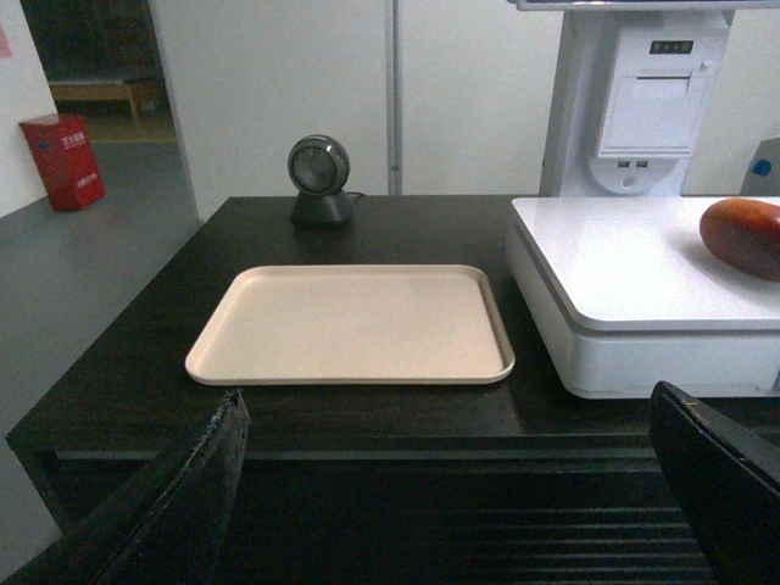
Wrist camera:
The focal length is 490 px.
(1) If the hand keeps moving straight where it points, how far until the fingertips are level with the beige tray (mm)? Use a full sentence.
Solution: The axial distance from the jaws to the beige tray is 353 mm.
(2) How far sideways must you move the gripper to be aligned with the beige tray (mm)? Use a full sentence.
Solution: In the left-right direction, the beige tray is displaced from the claw by 4 mm left.
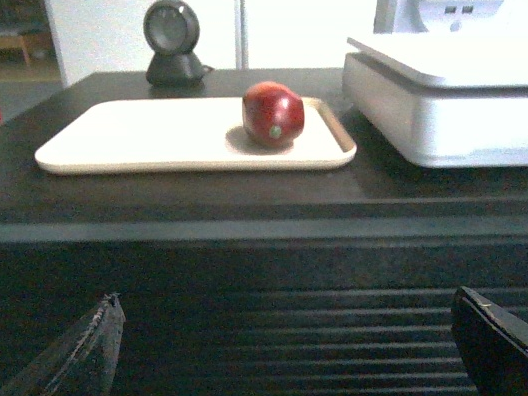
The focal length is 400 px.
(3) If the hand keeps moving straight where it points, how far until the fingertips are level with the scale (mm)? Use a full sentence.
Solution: The axial distance from the jaws to the scale is 227 mm.
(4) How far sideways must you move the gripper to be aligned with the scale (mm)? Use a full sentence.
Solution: In the left-right direction, the scale is displaced from the claw by 146 mm right.
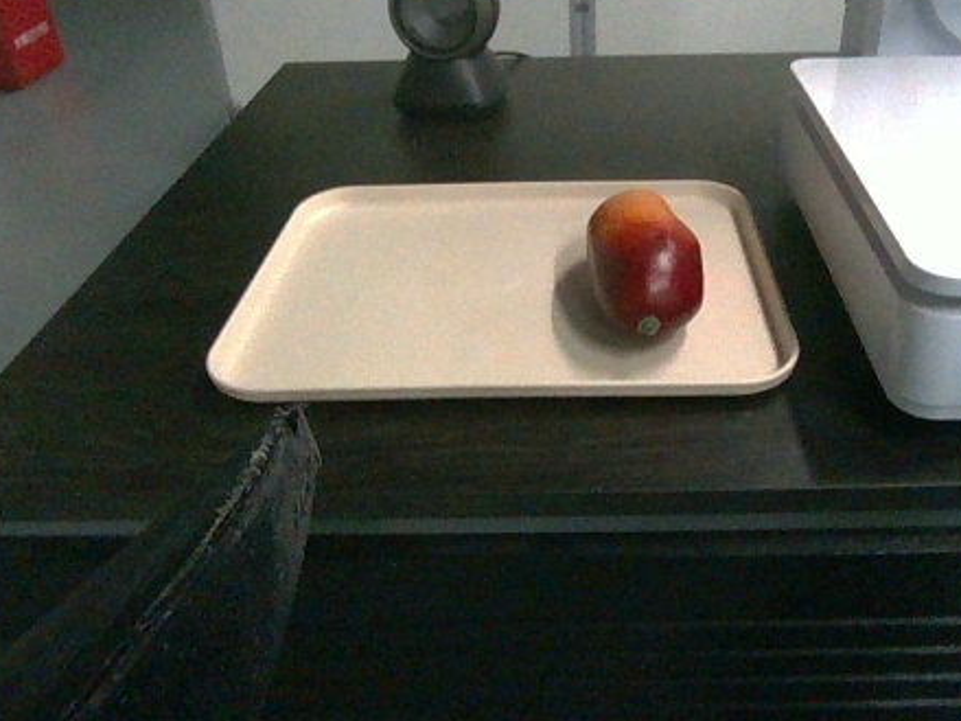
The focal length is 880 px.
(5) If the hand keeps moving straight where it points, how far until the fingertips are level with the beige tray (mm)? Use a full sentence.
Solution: The axial distance from the jaws to the beige tray is 354 mm.
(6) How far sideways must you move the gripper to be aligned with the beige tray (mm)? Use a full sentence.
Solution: In the left-right direction, the beige tray is displaced from the claw by 126 mm left.
